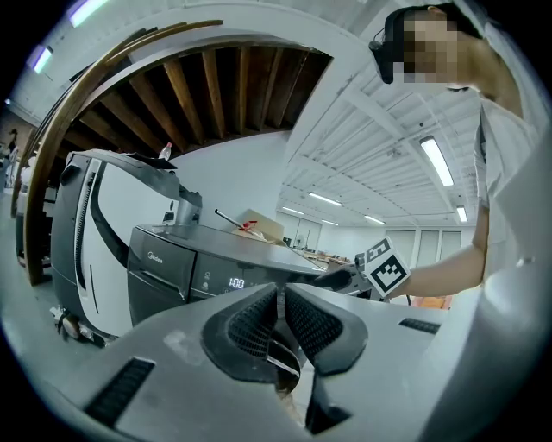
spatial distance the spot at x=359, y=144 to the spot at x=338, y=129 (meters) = 0.44
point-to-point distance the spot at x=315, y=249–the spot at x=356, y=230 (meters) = 2.05
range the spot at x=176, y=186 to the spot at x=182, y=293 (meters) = 0.65
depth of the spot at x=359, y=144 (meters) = 1.70
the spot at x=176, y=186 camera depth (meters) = 0.63
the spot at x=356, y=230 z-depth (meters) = 5.24
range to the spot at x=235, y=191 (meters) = 1.64
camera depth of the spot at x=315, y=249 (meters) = 5.63
